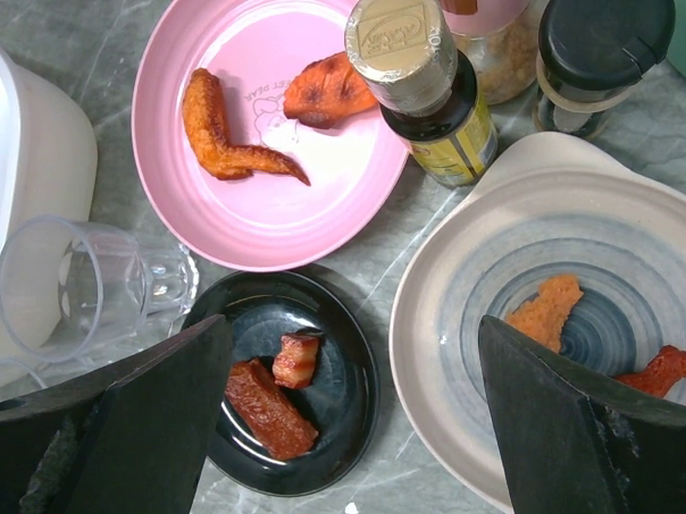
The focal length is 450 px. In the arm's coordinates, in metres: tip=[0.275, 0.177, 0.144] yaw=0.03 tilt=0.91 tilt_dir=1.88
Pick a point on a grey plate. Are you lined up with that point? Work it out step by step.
Grey plate: pixel (515, 255)
Going straight down, the gripper lands at: (430, 299)
Gap right in the picture ≈ 0.047 m
Gap up in the picture ≈ 0.025 m
Picture right, in the arm's axes = (cos(yaw), sin(yaw)) = (cos(0.03), sin(0.03)) = (1.000, 0.030)
Picture up, in the arm's axes = (-sin(yaw), cos(yaw)) = (-0.030, 1.000)
Move = gap right × picture right + gap up × picture up = 0.047 × (1.000, 0.030) + 0.025 × (-0.030, 1.000) = (0.046, 0.026) m
Target = tip + move = (0.275, 0.177) + (0.046, 0.026) = (0.321, 0.203) m
Distance to move = √(0.046² + 0.026²) = 0.053 m
Lined up (within 0.02 m)? 0.053 ≥ 0.02, so no
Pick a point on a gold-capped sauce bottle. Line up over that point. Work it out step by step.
Gold-capped sauce bottle: pixel (418, 79)
Going straight down, the gripper lands at: (430, 299)
Gap right in the picture ≈ 0.026 m (as if seen from straight overhead; perspective puts the point's pixel left of the landing spot)
Gap up in the picture ≈ 0.071 m
Picture right, in the arm's axes = (cos(yaw), sin(yaw)) = (cos(0.03), sin(0.03)) = (1.000, 0.030)
Picture up, in the arm's axes = (-sin(yaw), cos(yaw)) = (-0.030, 1.000)
Move = gap right × picture right + gap up × picture up = 0.026 × (1.000, 0.030) + 0.071 × (-0.030, 1.000) = (0.024, 0.072) m
Target = tip + move = (0.275, 0.177) + (0.024, 0.072) = (0.299, 0.249) m
Distance to move = √(0.024² + 0.072²) = 0.076 m
Lined up to begin with (within 0.02 m)? 0.076 ≥ 0.02, so no
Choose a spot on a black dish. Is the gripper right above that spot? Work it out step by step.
Black dish: pixel (282, 386)
Going straight down, the gripper lands at: (430, 299)
Gap right in the picture ≈ -0.102 m
Gap up in the picture ≈ -0.062 m
Picture right, in the arm's axes = (cos(yaw), sin(yaw)) = (cos(0.03), sin(0.03)) = (1.000, 0.030)
Picture up, in the arm's axes = (-sin(yaw), cos(yaw)) = (-0.030, 1.000)
Move = gap right × picture right + gap up × picture up = -0.102 × (1.000, 0.030) + (-0.062) × (-0.030, 1.000) = (-0.100, -0.065) m
Target = tip + move = (0.275, 0.177) + (-0.100, -0.065) = (0.175, 0.112) m
Distance to move = √((-0.100)² + (-0.065)²) = 0.119 m
Lined up (within 0.02 m)? 0.119 ≥ 0.02, so no
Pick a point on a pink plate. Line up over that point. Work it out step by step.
Pink plate: pixel (265, 125)
Going straight down, the gripper lands at: (430, 299)
Gap right in the picture ≈ -0.113 m
Gap up in the picture ≈ 0.113 m
Picture right, in the arm's axes = (cos(yaw), sin(yaw)) = (cos(0.03), sin(0.03)) = (1.000, 0.030)
Picture up, in the arm's axes = (-sin(yaw), cos(yaw)) = (-0.030, 1.000)
Move = gap right × picture right + gap up × picture up = -0.113 × (1.000, 0.030) + 0.113 × (-0.030, 1.000) = (-0.116, 0.110) m
Target = tip + move = (0.275, 0.177) + (-0.116, 0.110) = (0.159, 0.287) m
Distance to move = √((-0.116)² + 0.110²) = 0.160 m
Lined up to begin with (within 0.02 m)? 0.160 ≥ 0.02, so no
